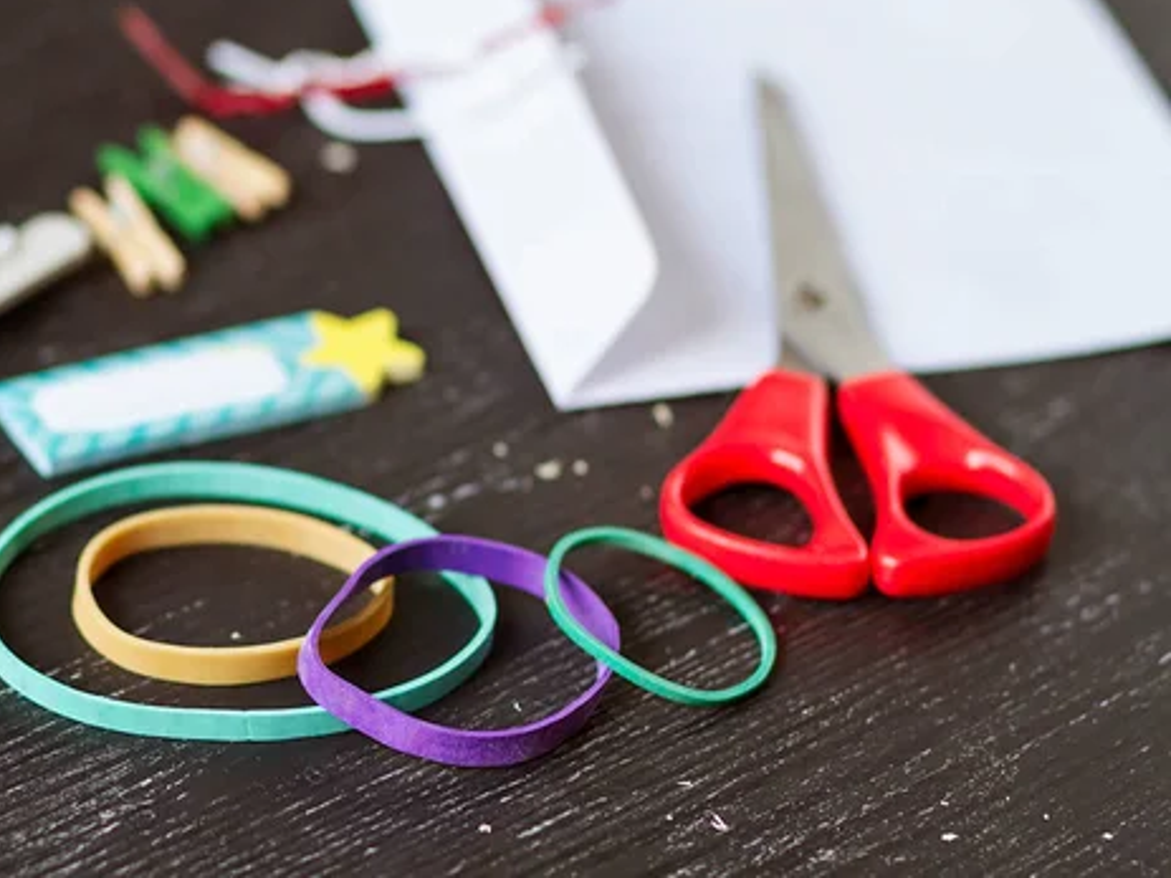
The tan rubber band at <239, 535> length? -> The span of the tan rubber band at <239, 535> along its longest direction is 2.1 inches.
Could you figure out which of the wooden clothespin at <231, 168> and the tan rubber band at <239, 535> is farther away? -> Between the wooden clothespin at <231, 168> and the tan rubber band at <239, 535>, the one lying at greater depth is the wooden clothespin.
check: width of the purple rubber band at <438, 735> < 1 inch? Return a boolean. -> False
